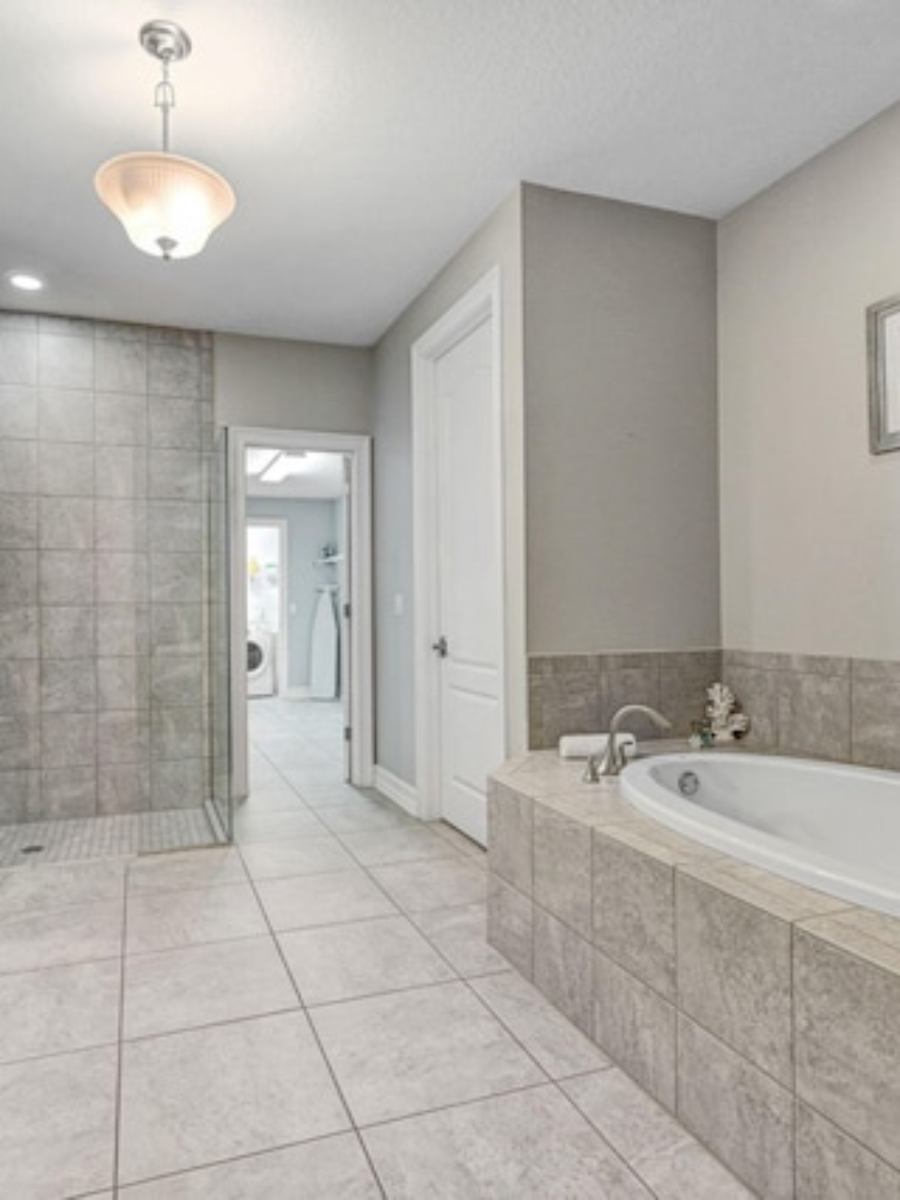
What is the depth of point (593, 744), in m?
2.516
